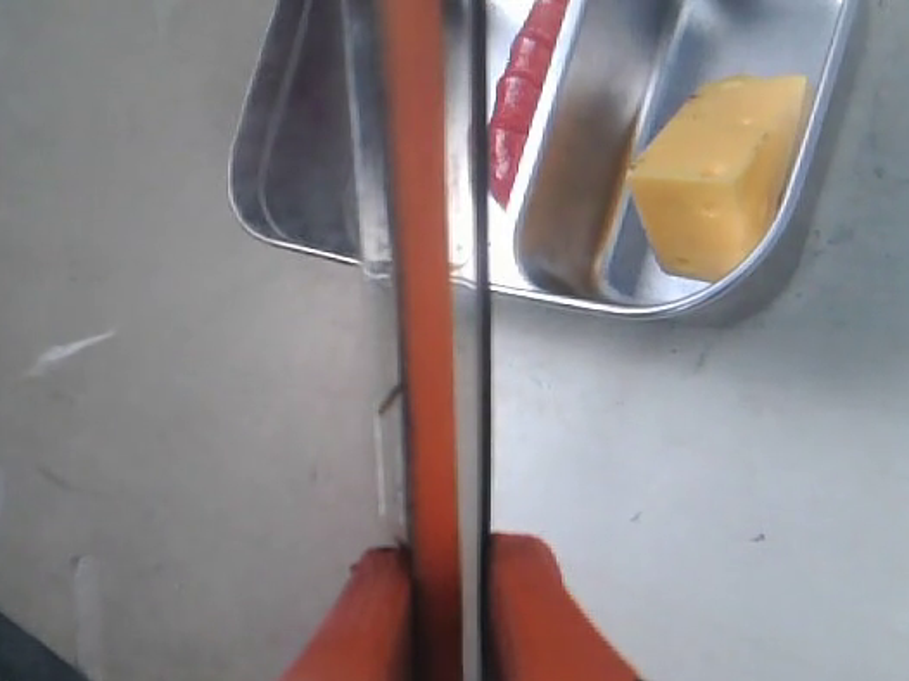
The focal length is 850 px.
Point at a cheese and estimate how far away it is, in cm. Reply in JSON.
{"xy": [719, 175], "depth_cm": 24.6}
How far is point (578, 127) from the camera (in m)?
0.287
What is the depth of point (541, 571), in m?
0.105
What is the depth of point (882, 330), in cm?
25.6
